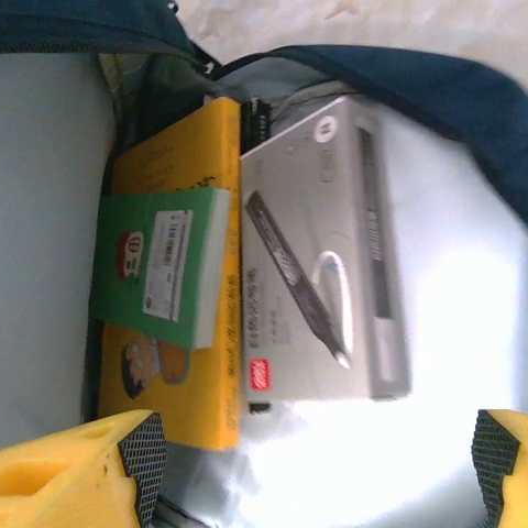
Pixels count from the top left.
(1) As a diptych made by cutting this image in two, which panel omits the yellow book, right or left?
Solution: right
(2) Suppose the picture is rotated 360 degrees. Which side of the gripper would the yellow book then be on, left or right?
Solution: left
